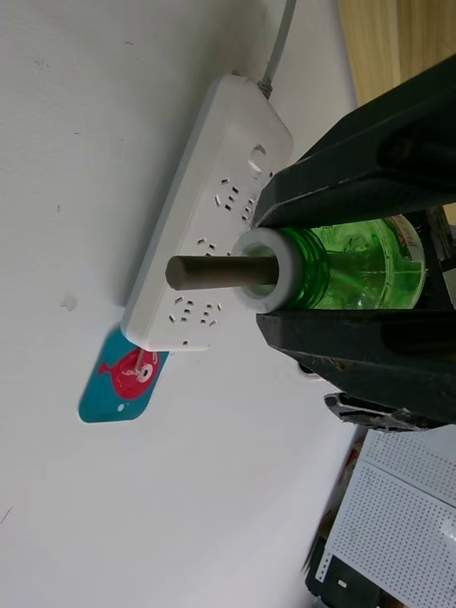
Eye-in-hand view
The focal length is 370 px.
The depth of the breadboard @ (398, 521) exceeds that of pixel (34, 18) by 111.5cm.
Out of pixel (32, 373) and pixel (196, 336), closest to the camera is pixel (32, 373).
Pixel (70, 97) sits 17.6cm from the camera.
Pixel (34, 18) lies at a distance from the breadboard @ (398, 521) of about 157.7cm.
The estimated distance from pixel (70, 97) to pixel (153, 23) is 6.7cm.
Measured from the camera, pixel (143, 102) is 20.9cm away.
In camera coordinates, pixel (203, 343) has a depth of 27.5cm.
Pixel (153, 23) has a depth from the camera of 19.8cm.
